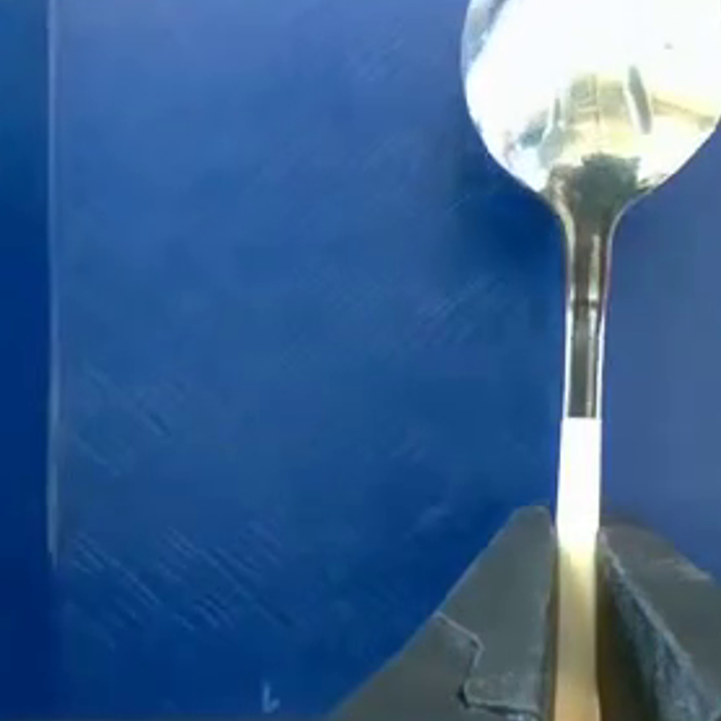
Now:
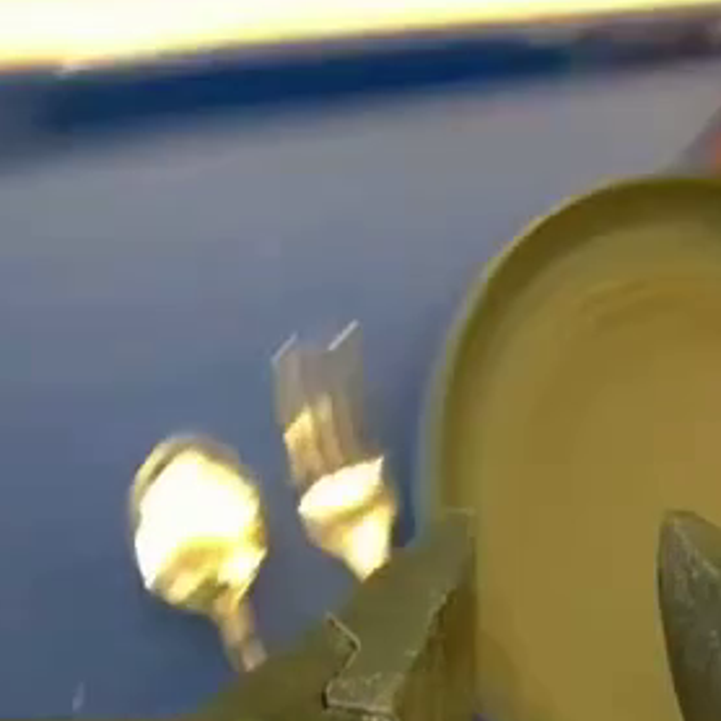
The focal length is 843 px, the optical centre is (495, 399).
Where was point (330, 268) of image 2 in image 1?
out of view
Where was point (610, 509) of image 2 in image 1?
out of view
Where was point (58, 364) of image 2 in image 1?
out of view
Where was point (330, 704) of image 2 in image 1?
on the gripper
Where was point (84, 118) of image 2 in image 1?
out of view
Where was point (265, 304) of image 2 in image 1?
out of view
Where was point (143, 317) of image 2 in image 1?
out of view
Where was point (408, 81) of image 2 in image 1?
out of view
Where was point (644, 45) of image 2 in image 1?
out of view
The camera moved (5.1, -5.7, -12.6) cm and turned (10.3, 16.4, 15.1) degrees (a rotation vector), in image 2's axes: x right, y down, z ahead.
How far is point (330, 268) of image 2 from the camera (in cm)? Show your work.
Match in image 1: out of view, so can't triangulate
Depth by eye ≈ 31.5 cm
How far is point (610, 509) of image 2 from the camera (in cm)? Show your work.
Match in image 1: out of view, so can't triangulate
Depth by eye ≈ 29.5 cm
